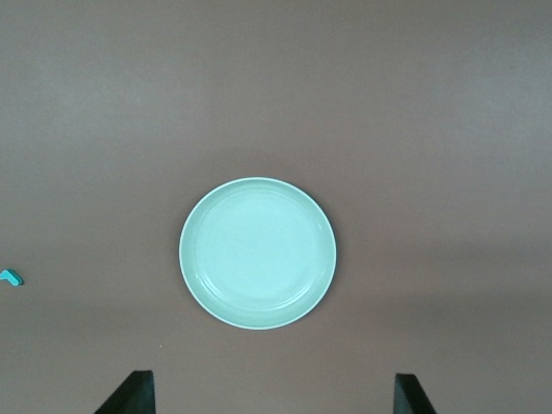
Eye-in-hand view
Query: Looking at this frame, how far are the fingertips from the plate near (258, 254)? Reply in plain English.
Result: 37.8 centimeters.
